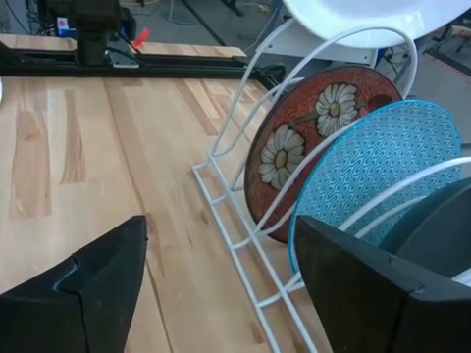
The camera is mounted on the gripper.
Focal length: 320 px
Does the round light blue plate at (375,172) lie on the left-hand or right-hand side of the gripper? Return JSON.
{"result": "right"}
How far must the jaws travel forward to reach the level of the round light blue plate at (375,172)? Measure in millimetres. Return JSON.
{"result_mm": 174}
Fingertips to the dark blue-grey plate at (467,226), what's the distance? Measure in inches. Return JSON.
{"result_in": 9.5}
